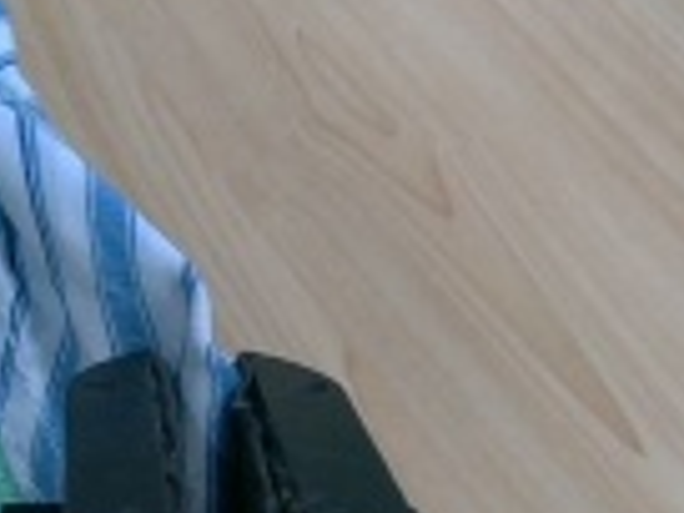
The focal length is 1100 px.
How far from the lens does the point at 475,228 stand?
11.20 inches

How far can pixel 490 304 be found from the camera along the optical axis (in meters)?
0.274

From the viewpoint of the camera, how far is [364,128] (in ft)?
0.939

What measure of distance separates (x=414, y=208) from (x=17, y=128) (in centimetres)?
19.6

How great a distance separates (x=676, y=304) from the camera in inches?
11.78

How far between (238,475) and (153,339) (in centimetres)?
1.3

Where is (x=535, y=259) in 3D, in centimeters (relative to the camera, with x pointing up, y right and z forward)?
(-0.1, 4.6, 28.8)

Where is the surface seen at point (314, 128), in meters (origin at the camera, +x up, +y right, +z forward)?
(0.031, -0.008, 0.279)

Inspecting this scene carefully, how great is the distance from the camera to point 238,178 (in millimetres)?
262

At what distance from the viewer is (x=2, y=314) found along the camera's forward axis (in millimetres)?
91

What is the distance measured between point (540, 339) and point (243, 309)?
75 mm

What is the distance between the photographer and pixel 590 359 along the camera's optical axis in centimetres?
27.9

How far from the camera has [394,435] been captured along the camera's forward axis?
24.4cm

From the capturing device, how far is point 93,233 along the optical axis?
0.284ft

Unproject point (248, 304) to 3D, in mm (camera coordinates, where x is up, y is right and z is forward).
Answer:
(-11, -21, 246)
